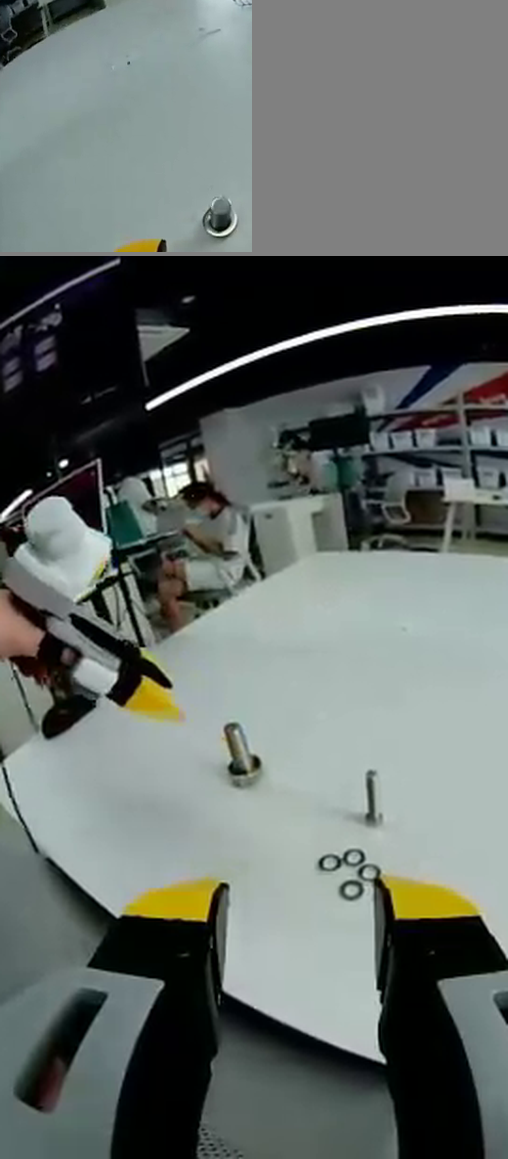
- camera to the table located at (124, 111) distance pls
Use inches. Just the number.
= 15
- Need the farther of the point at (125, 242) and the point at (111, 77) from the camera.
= point at (111, 77)
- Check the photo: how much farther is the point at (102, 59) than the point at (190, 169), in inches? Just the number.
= 11
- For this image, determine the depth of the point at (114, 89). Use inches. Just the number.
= 17
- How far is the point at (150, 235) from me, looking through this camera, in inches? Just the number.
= 9
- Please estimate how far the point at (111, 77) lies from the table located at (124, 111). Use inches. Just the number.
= 5
